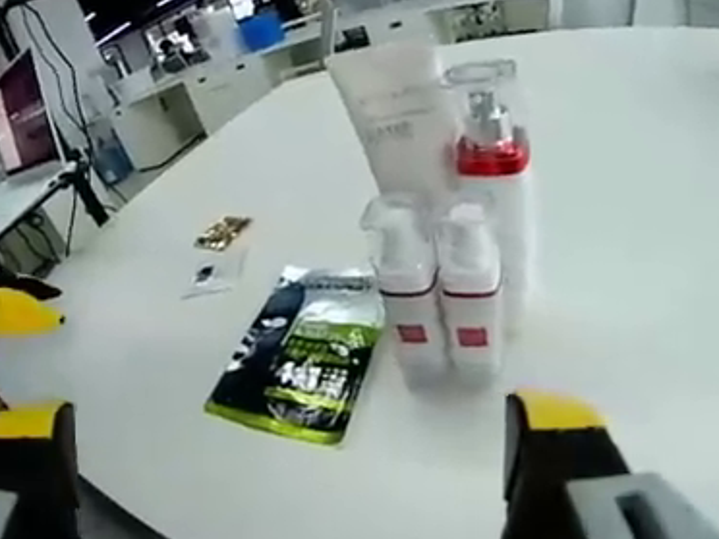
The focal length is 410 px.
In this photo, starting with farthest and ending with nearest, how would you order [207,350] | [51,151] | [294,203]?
1. [51,151]
2. [294,203]
3. [207,350]

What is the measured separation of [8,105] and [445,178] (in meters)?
0.86

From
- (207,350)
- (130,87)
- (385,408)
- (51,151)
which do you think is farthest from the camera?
(130,87)

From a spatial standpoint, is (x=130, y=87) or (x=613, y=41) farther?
(x=130, y=87)

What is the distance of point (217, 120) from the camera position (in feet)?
9.19

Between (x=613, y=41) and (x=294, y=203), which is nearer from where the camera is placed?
(x=294, y=203)

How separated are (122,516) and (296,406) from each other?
0.15 m

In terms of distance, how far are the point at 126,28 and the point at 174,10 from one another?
2.488ft

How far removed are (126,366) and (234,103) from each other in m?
2.74

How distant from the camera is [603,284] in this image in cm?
25.9

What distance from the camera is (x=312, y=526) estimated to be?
19.0 cm

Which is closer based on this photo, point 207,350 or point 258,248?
point 207,350

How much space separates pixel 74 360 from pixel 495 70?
458mm

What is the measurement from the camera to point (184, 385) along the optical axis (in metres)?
0.30

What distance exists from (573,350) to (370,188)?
30.4cm

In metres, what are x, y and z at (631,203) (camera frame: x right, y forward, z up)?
(0.254, 0.311, 0.050)

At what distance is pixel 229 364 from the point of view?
11.99 inches

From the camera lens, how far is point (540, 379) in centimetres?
22.5

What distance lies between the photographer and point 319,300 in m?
0.33

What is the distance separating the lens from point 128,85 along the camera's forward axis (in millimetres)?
3094

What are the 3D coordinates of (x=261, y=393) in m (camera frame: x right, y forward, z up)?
(-0.066, 0.273, -0.089)

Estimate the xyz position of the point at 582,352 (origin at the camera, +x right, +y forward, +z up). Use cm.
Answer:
(14.3, 22.8, -5.5)

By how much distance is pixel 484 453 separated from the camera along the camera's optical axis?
201 millimetres
